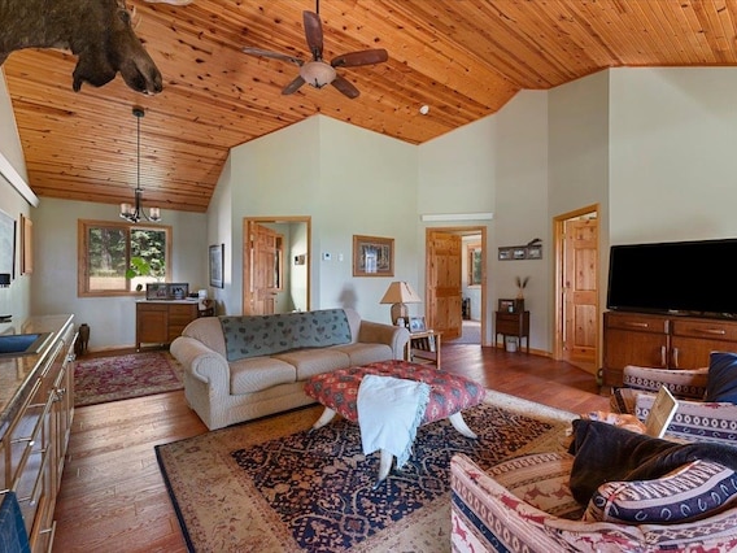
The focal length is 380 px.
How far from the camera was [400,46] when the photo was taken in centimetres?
404

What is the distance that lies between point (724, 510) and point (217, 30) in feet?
14.7

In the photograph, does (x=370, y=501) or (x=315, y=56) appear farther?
(x=315, y=56)

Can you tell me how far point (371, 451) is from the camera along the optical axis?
2093mm

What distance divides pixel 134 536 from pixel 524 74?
5741 millimetres

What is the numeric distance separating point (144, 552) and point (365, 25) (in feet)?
14.1

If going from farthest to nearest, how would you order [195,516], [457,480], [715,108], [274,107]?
[274,107], [715,108], [195,516], [457,480]

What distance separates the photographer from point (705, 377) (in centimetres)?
218

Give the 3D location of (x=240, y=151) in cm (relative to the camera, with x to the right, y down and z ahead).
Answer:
(-180, -176, 532)

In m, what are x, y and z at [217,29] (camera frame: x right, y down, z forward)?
(-1.41, -2.30, 3.52)

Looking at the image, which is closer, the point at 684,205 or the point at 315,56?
the point at 315,56

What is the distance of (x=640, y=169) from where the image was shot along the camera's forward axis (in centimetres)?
390

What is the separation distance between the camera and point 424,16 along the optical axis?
364 cm

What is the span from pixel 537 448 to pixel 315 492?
150cm

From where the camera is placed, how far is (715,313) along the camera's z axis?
3.11m

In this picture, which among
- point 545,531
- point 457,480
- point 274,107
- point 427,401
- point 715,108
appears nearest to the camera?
point 545,531

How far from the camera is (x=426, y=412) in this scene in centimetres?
222

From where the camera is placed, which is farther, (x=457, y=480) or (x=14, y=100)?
(x=14, y=100)

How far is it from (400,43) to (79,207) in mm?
5321

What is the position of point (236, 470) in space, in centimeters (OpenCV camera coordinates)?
(-78, 116, 225)

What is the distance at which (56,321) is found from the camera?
267 centimetres

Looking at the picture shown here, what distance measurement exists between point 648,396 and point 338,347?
99.9 inches

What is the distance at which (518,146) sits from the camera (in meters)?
5.52
